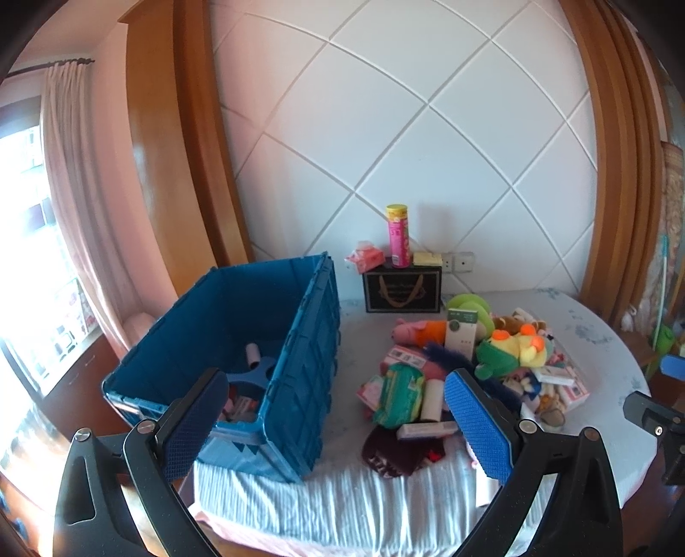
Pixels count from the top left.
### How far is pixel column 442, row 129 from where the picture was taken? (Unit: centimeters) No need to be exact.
73 cm

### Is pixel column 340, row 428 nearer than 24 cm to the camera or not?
No

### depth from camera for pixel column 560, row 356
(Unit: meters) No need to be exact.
0.58 m

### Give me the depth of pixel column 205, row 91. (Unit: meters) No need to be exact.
0.65 m

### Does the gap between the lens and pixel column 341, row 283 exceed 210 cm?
No

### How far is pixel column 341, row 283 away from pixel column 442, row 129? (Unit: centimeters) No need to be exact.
72 cm

